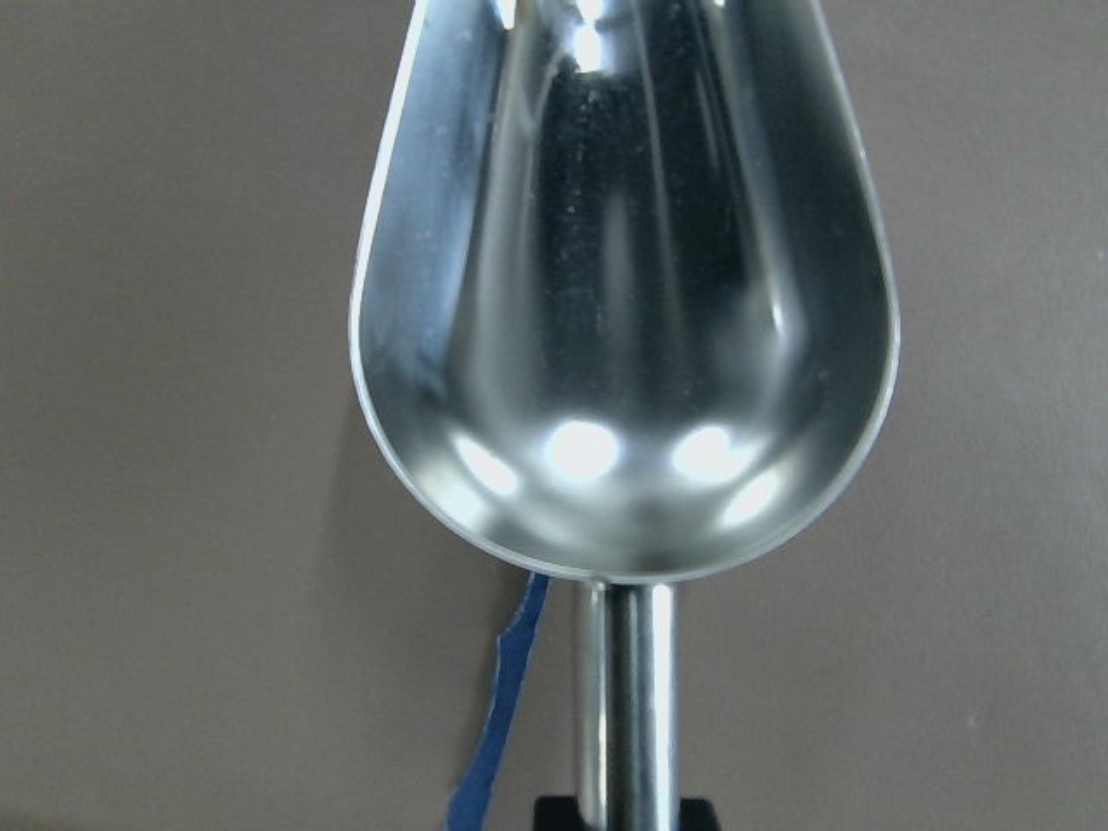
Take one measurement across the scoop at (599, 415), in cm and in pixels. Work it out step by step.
Physical span ≈ 8.0 cm
Endpoints: (366, 415), (882, 415)
Span in pixels = 882 - 366 = 516 px
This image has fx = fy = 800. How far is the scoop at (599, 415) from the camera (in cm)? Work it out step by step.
Distance = focal length * physical span / span in pixels = 800 * 8.0 / 516 = 12.4 cm
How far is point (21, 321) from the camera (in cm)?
22.5
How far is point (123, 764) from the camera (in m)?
0.219
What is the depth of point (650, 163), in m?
0.137
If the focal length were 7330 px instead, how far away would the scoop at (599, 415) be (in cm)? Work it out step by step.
Distance = focal length * physical span / span in pixels = 7330 * 8.0 / 516 = 113.6 cm
